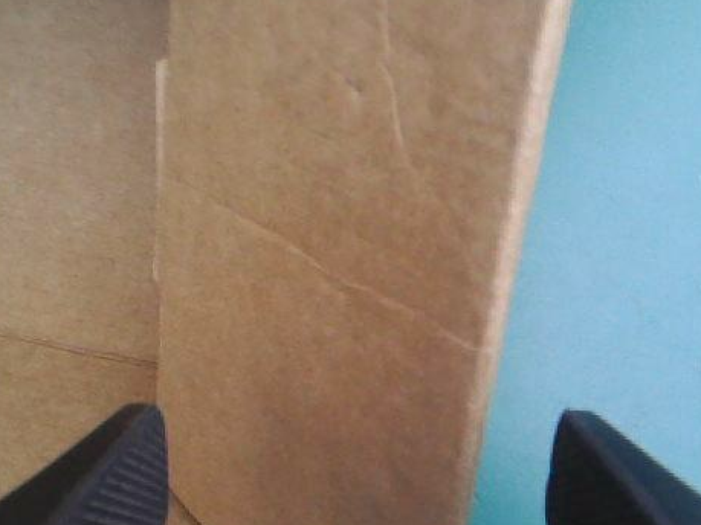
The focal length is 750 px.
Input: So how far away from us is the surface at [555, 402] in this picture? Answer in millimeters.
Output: It's about 248 mm away.
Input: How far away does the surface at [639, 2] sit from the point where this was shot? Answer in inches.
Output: The surface at [639, 2] sits about 11.2 in away.
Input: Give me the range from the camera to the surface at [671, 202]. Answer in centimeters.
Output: 26.3 cm.
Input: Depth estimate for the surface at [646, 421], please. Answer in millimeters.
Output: I'd estimate 244 mm.
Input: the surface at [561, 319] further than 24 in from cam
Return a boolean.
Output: False
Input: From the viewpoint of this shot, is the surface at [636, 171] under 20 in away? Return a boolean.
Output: True
